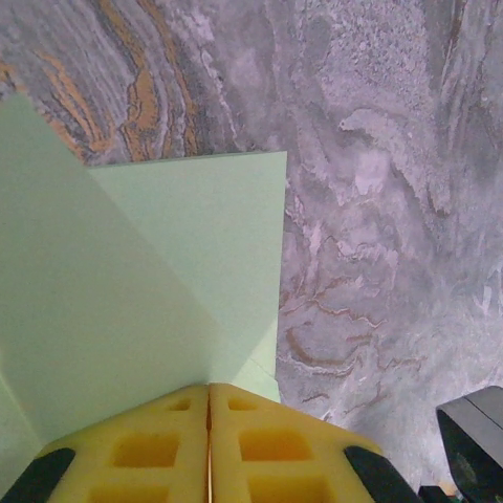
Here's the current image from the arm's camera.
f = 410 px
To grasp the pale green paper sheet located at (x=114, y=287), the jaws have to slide left.
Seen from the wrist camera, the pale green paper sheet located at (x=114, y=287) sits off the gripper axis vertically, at 3.6 cm up.
